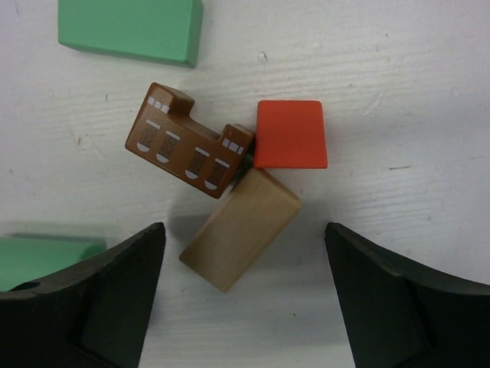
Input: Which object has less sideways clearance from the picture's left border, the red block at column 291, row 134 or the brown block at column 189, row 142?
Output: The brown block.
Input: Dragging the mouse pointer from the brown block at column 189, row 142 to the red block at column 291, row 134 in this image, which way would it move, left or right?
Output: Right.
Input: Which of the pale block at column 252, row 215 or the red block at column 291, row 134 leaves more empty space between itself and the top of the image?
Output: The pale block.
